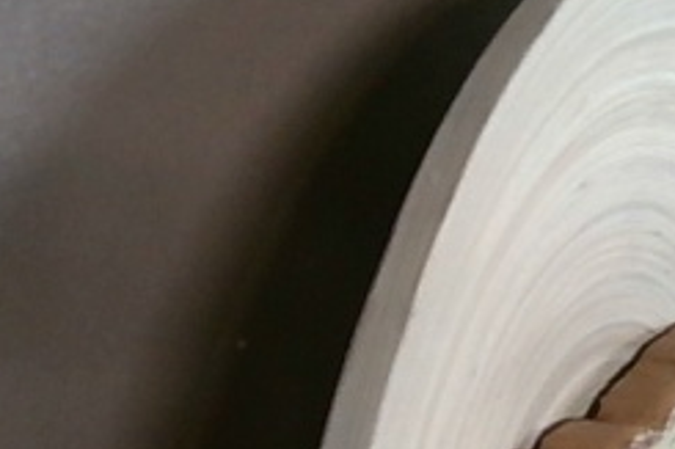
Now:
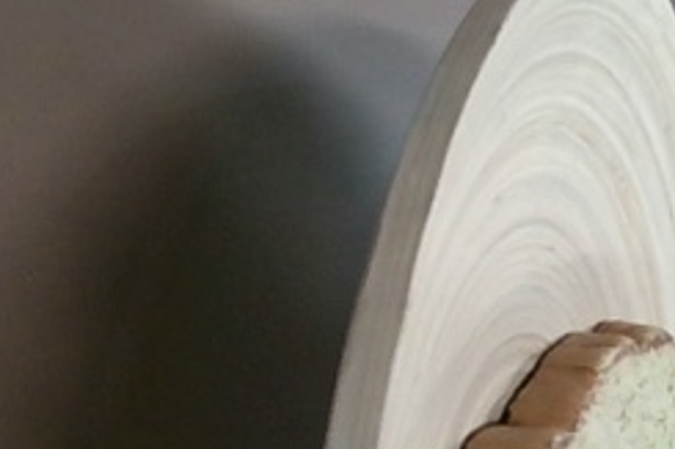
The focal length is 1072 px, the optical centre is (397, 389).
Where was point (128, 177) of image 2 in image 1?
hidden
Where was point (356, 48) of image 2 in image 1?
out of view
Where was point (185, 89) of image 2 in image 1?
out of view
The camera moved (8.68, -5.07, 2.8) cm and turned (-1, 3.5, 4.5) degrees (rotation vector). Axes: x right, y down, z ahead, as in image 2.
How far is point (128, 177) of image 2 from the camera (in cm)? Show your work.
Same point in image 1: hidden, so can't triangulate
Estimated depth ~ 23.7 cm
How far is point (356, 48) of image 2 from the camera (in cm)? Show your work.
Same point in image 1: out of view, so can't triangulate
Estimated depth ~ 30.8 cm
